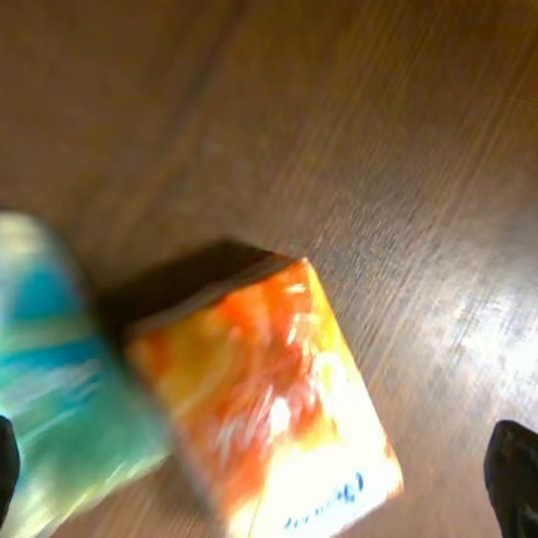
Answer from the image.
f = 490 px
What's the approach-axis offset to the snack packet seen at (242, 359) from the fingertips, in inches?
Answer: Around 1.2 in to go.
